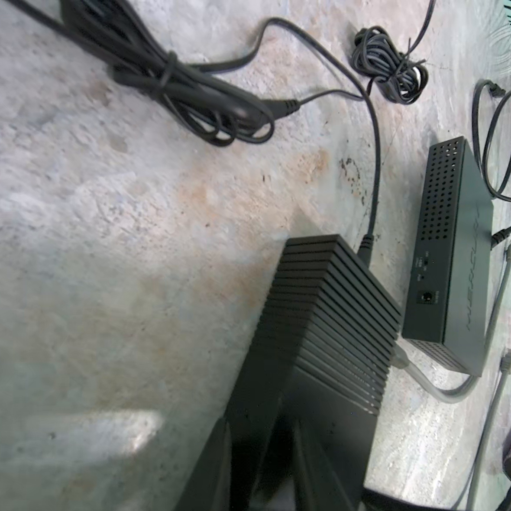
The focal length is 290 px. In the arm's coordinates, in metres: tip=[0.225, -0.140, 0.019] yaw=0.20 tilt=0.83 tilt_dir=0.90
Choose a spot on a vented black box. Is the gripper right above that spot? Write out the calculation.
Vented black box: pixel (314, 370)
Going straight down, the gripper lands at: (255, 435)
Gap right in the image ≈ 0.019 m
Gap up in the image ≈ 0.018 m
Image right, in the arm's axes = (cos(yaw), sin(yaw)) = (cos(0.20), sin(0.20)) = (0.980, 0.199)
Image up, in the arm's axes = (-sin(yaw), cos(yaw)) = (-0.199, 0.980)
Move = gap right * image right + gap up * image up = 0.019 * (0.980, 0.199) + 0.018 * (-0.199, 0.980) = (0.015, 0.021) m
Goal = tip + move = (0.225, -0.140) + (0.015, 0.021) = (0.240, -0.119) m
Distance to move = sqrt(0.015^2 + 0.021^2) = 0.026 m
Lined up (within 0.02 m)? 0.026 >= 0.02, so no
